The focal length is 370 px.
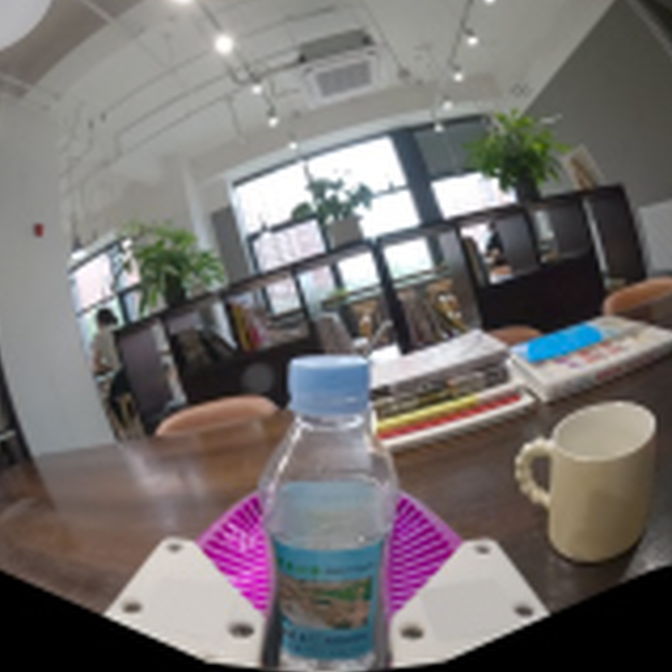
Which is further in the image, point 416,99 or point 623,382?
point 416,99

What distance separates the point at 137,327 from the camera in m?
1.939

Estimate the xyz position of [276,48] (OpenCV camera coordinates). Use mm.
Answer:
(-686, -3485, 3406)

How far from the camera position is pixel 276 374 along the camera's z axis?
1.729 m

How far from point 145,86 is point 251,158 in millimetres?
2572

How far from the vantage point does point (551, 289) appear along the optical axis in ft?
4.997

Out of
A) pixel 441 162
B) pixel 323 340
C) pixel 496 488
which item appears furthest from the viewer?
pixel 441 162

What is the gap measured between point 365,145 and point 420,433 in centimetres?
639.4

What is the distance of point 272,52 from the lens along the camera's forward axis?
345.7cm

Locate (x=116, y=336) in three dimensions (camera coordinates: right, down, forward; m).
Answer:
(-1.266, -0.004, 1.868)

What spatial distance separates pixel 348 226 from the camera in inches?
67.98

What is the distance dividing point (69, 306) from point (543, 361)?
3336 millimetres

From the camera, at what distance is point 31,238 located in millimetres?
2242

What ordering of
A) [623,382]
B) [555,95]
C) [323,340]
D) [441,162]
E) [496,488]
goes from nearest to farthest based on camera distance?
[496,488] → [623,382] → [323,340] → [555,95] → [441,162]

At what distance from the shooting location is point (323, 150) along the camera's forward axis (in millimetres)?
5903

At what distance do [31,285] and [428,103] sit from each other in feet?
19.914

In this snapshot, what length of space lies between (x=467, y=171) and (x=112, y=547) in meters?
6.758

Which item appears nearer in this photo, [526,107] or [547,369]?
[547,369]

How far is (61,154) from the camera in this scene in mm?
3510

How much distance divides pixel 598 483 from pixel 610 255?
2.271 meters

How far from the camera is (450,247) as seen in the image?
173.1cm

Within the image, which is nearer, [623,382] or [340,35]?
[623,382]

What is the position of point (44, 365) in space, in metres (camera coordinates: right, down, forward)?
(-2.272, 0.222, 2.204)
